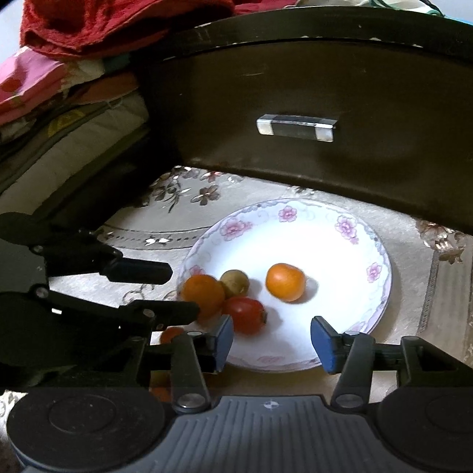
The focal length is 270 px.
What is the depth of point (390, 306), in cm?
21.4
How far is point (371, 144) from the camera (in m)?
0.250
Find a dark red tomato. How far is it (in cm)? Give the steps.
Position in the image: (247, 312)
Edge pixels: (233, 296), (258, 331)
Span in the image = √((258 − 233)² + (331 − 296)²) = 43 px
Actual span ≈ 3.3 cm
Depth = focal length × actual span / span in the image = 270 × 3.3 / 43 = 20.7 cm
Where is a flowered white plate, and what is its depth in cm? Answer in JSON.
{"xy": [342, 258], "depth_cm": 24.4}
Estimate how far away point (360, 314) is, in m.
0.194
